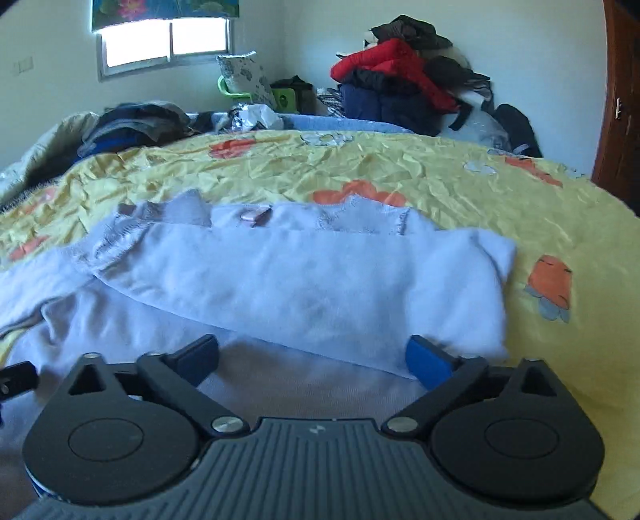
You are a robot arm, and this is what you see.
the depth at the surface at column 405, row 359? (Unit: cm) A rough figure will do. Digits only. 14
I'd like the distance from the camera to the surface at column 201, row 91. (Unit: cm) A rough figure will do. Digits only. 186
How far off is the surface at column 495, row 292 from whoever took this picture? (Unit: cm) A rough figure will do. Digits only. 16
